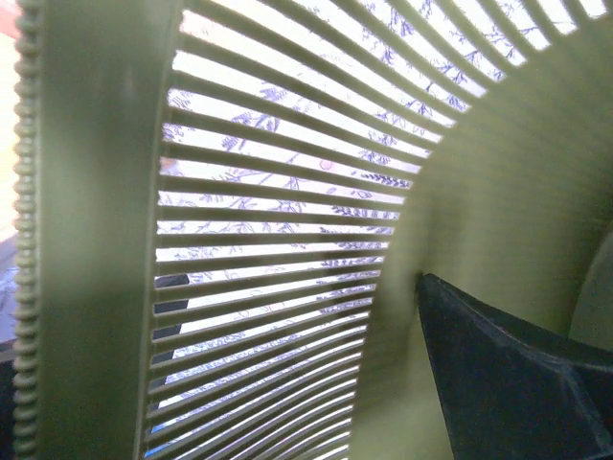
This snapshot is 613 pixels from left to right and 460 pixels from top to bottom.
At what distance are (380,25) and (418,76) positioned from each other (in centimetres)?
2.1

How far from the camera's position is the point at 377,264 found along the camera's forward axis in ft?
0.45

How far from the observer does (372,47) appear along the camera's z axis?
10.6 cm

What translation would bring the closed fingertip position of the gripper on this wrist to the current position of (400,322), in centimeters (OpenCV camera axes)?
(4.2, 1.7, 0.3)

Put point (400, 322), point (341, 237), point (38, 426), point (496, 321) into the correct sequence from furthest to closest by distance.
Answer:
point (400, 322)
point (341, 237)
point (496, 321)
point (38, 426)

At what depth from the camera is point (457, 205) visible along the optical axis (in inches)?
5.80

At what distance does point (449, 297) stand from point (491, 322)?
24 mm

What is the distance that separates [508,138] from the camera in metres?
0.14

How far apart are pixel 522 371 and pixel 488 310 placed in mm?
29

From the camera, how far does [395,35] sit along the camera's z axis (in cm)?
10.8

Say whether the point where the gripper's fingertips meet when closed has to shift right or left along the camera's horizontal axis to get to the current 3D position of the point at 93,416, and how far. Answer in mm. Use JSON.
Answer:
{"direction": "left", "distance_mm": 46}

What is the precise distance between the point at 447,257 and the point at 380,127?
0.220 ft

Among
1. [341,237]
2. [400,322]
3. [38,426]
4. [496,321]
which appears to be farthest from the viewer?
[400,322]

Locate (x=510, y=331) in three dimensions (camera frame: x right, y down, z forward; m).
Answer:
(0.049, 0.023, 0.089)

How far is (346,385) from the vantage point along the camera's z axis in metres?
0.15

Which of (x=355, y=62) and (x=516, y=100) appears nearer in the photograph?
(x=355, y=62)

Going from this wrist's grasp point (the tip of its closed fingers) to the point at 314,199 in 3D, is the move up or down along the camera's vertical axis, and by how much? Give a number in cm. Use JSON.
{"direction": "up", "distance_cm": 3.0}

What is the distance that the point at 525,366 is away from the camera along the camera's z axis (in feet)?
0.25

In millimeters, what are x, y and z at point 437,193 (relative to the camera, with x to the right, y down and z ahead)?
(48, -16, 140)

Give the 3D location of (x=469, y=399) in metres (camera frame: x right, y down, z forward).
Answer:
(0.045, 0.045, 0.102)

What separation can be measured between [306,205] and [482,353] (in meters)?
0.06

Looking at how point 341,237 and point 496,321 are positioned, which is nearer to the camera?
point 496,321

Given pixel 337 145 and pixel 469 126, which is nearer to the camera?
pixel 337 145

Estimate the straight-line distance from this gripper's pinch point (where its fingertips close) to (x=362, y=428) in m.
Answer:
0.07

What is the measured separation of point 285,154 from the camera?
106 mm

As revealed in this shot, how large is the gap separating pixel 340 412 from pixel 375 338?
0.04 meters

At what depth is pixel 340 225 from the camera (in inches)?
4.91
